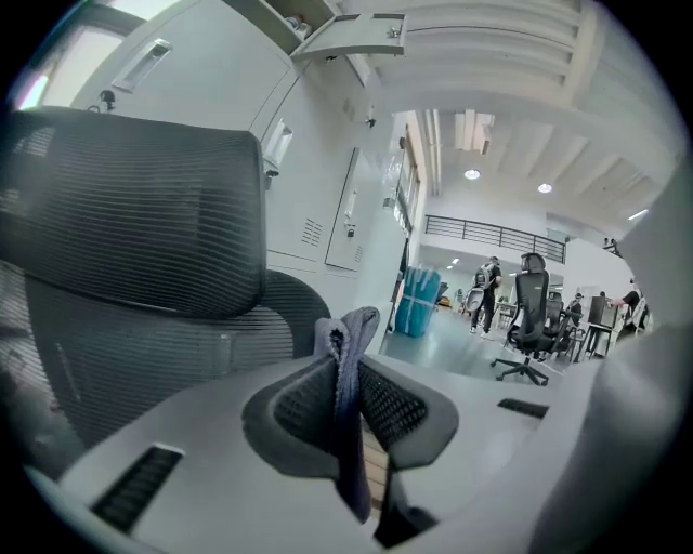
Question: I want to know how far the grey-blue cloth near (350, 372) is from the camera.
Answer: 9.1 cm

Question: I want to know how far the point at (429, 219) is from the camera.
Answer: 628.5 cm

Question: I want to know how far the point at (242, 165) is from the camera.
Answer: 9.0 cm

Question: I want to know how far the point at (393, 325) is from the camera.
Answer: 219.4 cm

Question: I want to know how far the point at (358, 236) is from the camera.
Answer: 66.5 cm

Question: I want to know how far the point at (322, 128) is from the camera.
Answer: 35.5 cm

